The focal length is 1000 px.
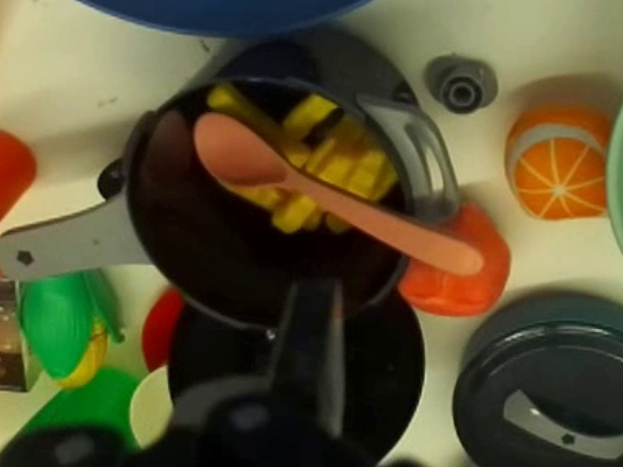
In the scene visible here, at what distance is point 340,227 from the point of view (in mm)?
465

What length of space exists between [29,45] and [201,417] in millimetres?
382

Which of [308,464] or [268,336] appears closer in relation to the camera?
[308,464]

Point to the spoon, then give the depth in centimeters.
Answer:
[340,206], 39.8 centimeters

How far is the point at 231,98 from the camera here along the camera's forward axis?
0.45 metres

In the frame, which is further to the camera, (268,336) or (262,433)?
(268,336)

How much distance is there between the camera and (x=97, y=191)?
503mm

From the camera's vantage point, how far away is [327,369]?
0.436 feet

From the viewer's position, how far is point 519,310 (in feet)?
1.57

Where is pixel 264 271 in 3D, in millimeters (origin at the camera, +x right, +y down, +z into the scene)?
(-20, 16, 452)

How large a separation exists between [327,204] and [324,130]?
0.06m

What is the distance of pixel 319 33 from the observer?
416mm

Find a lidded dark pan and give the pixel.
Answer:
[570,400]

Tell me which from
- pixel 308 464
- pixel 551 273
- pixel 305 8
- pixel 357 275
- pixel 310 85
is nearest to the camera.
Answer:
pixel 308 464

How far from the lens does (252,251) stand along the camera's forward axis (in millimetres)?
459

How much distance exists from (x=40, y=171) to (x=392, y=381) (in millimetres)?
198

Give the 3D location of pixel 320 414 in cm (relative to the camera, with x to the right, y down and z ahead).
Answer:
(0.1, 2.3, 12.8)

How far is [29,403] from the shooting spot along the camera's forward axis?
57.8 cm

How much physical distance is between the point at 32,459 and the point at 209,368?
1.194 feet
